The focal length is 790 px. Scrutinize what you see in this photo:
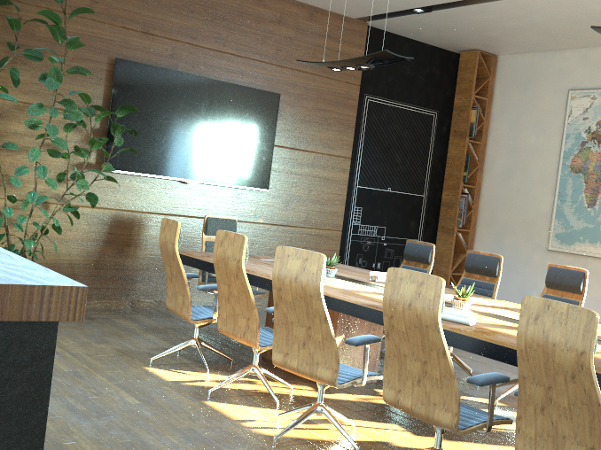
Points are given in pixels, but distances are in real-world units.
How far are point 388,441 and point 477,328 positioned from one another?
3.07ft

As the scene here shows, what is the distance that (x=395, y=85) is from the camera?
10.4 m

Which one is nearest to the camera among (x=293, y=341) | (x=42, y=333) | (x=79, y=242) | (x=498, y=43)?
(x=42, y=333)

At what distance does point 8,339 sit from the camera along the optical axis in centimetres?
121

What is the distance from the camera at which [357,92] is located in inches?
392

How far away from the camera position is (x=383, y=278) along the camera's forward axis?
640cm

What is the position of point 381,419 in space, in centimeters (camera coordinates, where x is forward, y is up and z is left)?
(525, -130, -54)

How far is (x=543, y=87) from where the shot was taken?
1019 cm

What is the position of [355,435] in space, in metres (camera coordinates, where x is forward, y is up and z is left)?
(4.82, -1.29, -0.34)

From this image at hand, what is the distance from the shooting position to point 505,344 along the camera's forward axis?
156 inches

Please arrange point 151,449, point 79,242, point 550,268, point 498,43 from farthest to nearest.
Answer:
point 498,43 → point 79,242 → point 550,268 → point 151,449

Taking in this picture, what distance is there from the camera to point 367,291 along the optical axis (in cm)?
560

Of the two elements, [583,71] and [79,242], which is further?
[583,71]

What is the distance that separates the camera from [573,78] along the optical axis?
32.2 ft

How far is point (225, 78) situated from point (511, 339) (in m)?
5.57

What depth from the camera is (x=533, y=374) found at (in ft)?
10.8

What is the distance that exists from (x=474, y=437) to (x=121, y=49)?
5312 millimetres

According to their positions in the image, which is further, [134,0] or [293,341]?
[134,0]

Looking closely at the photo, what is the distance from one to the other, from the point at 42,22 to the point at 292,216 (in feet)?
11.9

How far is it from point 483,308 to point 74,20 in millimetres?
4970

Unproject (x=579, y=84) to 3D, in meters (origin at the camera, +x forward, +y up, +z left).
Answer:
(9.75, 1.77, -3.51)

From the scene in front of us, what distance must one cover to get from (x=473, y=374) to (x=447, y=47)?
529cm

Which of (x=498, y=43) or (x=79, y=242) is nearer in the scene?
(x=79, y=242)
